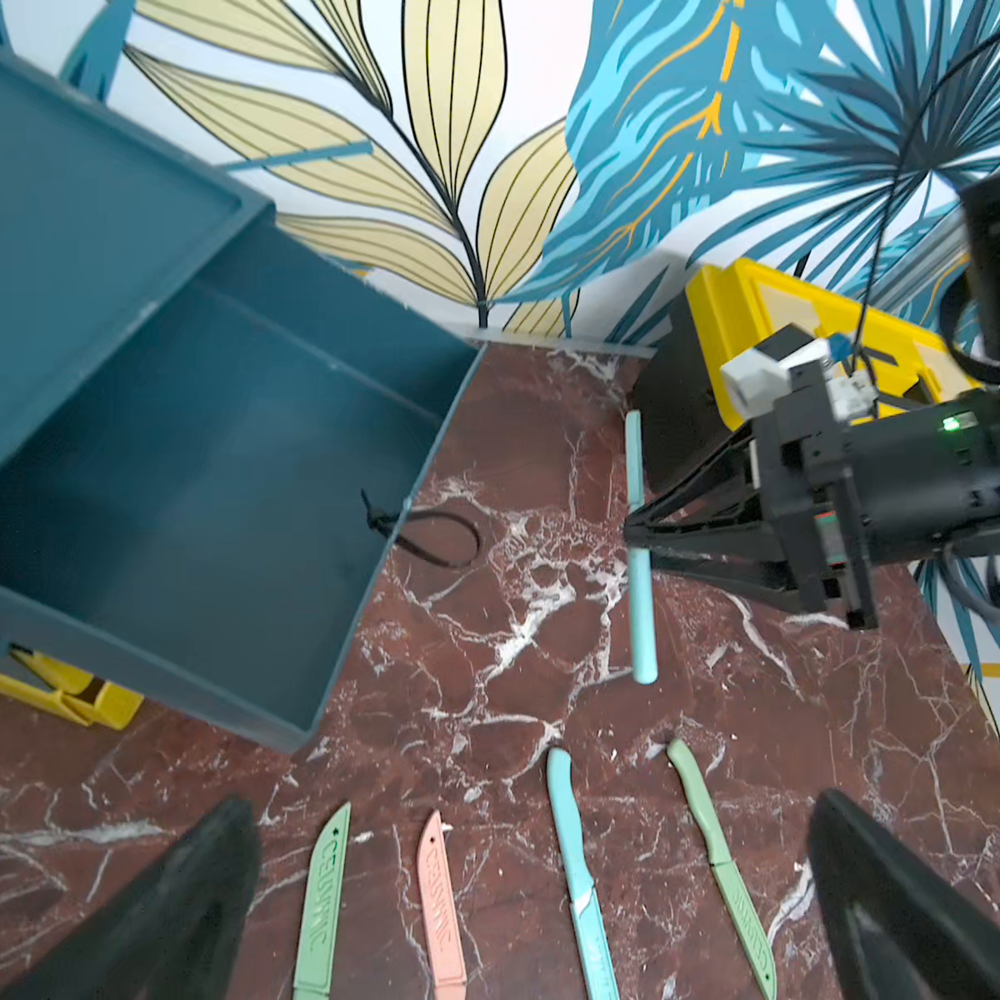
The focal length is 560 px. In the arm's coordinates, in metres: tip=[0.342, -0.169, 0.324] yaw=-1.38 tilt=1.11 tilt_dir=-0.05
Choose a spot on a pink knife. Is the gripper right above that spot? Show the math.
Pink knife: pixel (446, 956)
Where the gripper would land: (309, 872)
Offset right in the image ~ 0.085 m
Offset up in the image ~ -0.039 m
Image right, in the arm's axes = (cos(yaw), sin(yaw)) = (cos(-1.38), sin(-1.38)) = (0.190, -0.982)
Image up, in the arm's axes = (-sin(yaw), cos(yaw)) = (0.982, 0.190)
Move = offset right * image right + offset up * image up = 0.085 * (0.190, -0.982) + (-0.039) * (0.982, 0.190) = (-0.022, -0.091) m
Target = tip + move = (0.342, -0.169) + (-0.022, -0.091) = (0.320, -0.260) m
Length of the move = sqrt((-0.022)**2 + (-0.091)**2) = 0.094 m
Lined up (within 0.02 m)? 0.094 >= 0.02, so no
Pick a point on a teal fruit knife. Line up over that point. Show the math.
Teal fruit knife: pixel (568, 824)
Where the gripper would land: (309, 872)
Offset right in the image ~ 0.166 m
Offset up in the image ~ 0.028 m
Image right, in the arm's axes = (cos(yaw), sin(yaw)) = (cos(-1.38), sin(-1.38)) = (0.190, -0.982)
Image up, in the arm's axes = (-sin(yaw), cos(yaw)) = (0.982, 0.190)
Move = offset right * image right + offset up * image up = 0.166 * (0.190, -0.982) + 0.028 * (0.982, 0.190) = (0.059, -0.158) m
Target = tip + move = (0.342, -0.169) + (0.059, -0.158) = (0.401, -0.327) m
Length of the move = sqrt(0.059**2 + (-0.158)**2) = 0.169 m
Already lined up (within 0.02 m)? 0.169 >= 0.02, so no
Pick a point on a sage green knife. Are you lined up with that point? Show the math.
Sage green knife: pixel (679, 755)
Where the gripper would land: (309, 872)
Offset right in the image ~ 0.267 m
Offset up in the image ~ 0.077 m
Image right, in the arm's axes = (cos(yaw), sin(yaw)) = (cos(-1.38), sin(-1.38)) = (0.190, -0.982)
Image up, in the arm's axes = (-sin(yaw), cos(yaw)) = (0.982, 0.190)
Move = offset right * image right + offset up * image up = 0.267 * (0.190, -0.982) + 0.077 * (0.982, 0.190) = (0.126, -0.248) m
Target = tip + move = (0.342, -0.169) + (0.126, -0.248) = (0.468, -0.417) m
Length of the move = sqrt(0.126**2 + (-0.248)**2) = 0.278 m
Lined up (within 0.02 m)? 0.278 >= 0.02, so no
